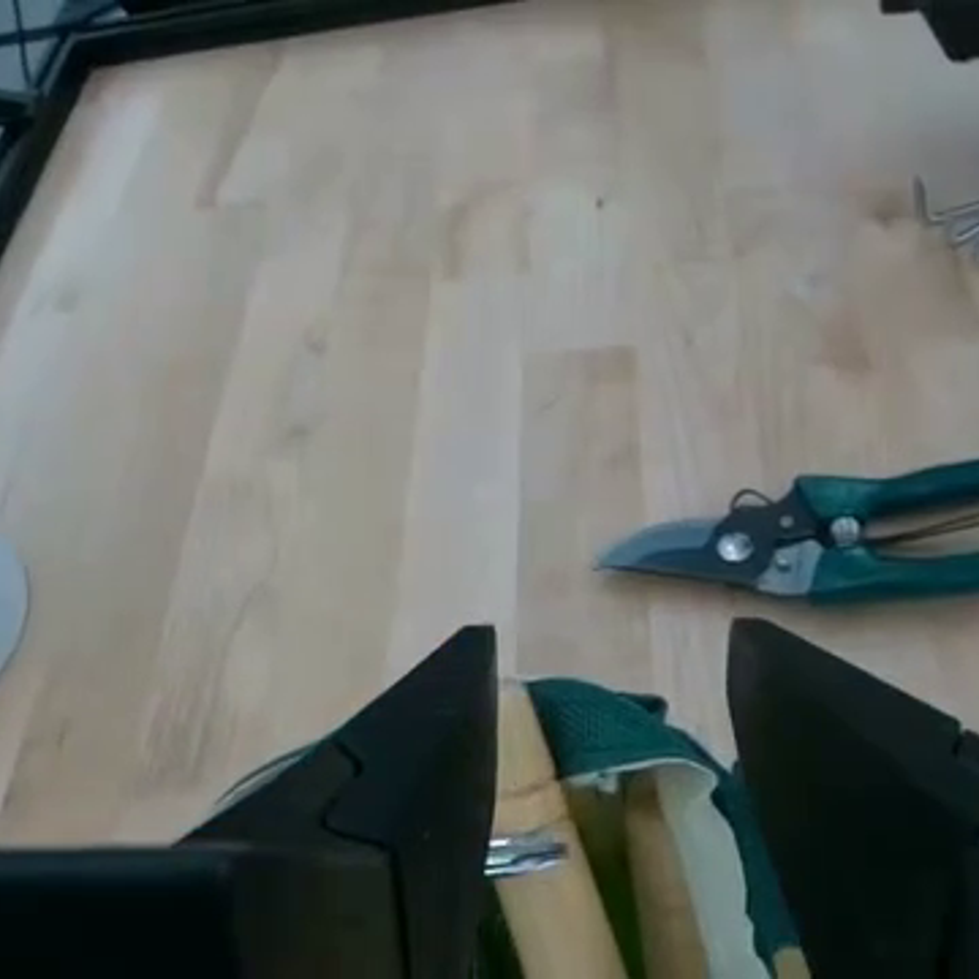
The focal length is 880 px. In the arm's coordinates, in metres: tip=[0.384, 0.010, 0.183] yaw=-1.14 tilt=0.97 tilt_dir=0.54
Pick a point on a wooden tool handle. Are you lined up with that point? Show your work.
Wooden tool handle: pixel (556, 915)
Spot straight below the gripper: (629, 774)
Offset right in the image ~ -0.014 m
Offset up in the image ~ -0.021 m
Image right, in the arm's axes = (cos(yaw), sin(yaw)) = (cos(-1.14), sin(-1.14)) = (0.418, -0.909)
Image up, in the arm's axes = (-sin(yaw), cos(yaw)) = (0.909, 0.418)
Move = offset right * image right + offset up * image up = -0.014 * (0.418, -0.909) + (-0.021) * (0.909, 0.418) = (-0.025, 0.004) m
New position = tip + move = (0.384, 0.010) + (-0.025, 0.004) = (0.359, 0.014) m
Length of the move = sqrt((-0.025)**2 + 0.004**2) = 0.025 m
Lined up (within 0.02 m)? 0.025 >= 0.02, so no
